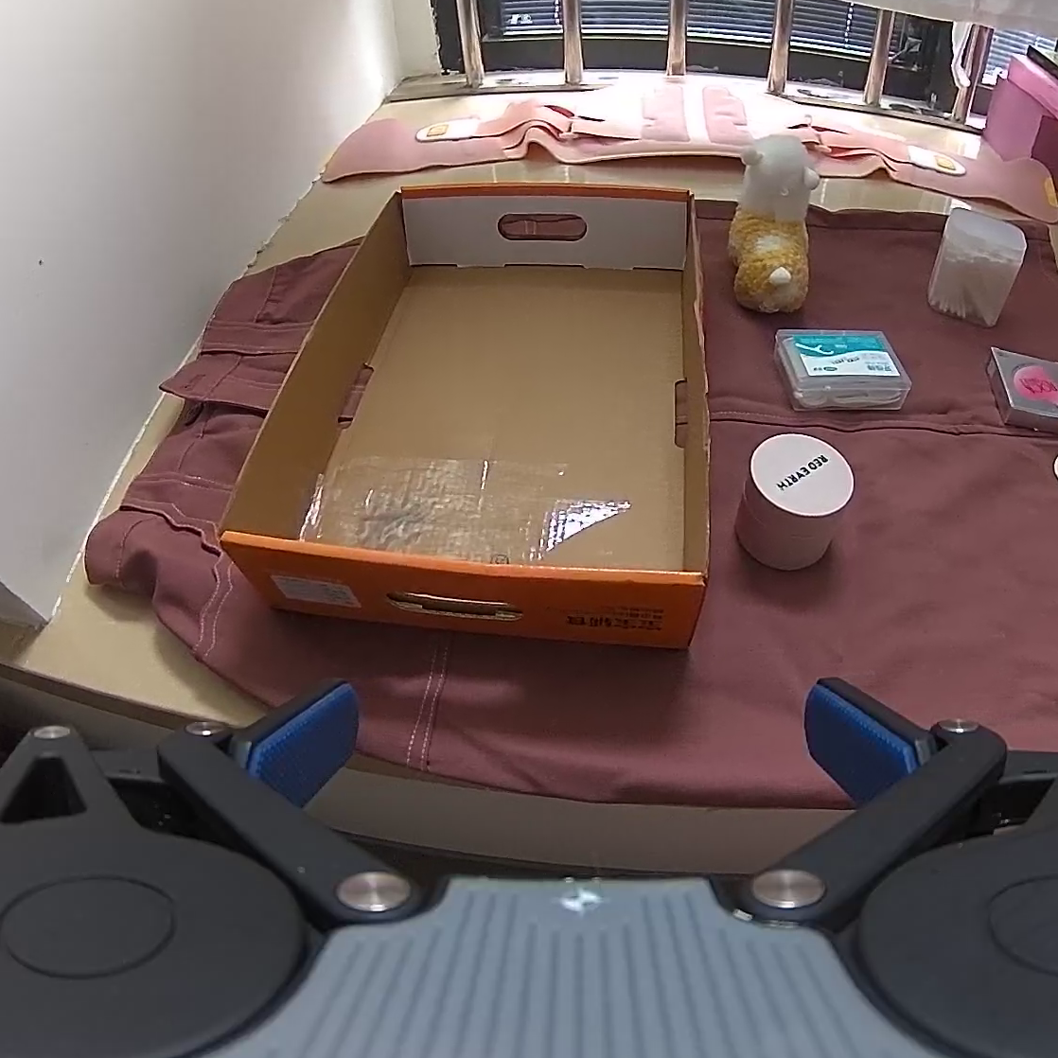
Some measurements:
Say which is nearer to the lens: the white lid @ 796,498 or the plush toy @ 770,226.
the white lid

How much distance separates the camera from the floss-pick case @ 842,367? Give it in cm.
Depth: 42.7 cm.

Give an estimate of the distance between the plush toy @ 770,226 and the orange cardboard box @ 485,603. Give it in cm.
I get 35.1 cm.

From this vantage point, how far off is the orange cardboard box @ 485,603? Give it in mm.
About 313 mm.

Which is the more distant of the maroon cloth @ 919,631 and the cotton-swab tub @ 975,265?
The cotton-swab tub, I'd say.

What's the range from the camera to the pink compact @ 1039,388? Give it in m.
The pink compact @ 1039,388 sits about 0.427 m away.

